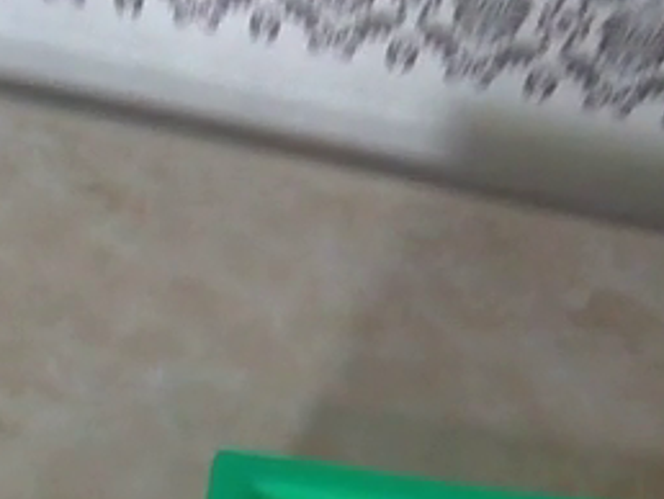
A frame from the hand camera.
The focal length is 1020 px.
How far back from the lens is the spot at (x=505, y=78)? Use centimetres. 45.2 centimetres.
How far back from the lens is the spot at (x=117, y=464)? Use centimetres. 33.1 centimetres.
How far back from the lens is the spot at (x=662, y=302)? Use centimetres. 43.1 centimetres.
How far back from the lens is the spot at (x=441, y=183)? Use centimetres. 48.0 centimetres.
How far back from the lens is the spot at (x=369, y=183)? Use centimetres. 45.4 centimetres.
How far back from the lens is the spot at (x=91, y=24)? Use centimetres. 45.9 centimetres.
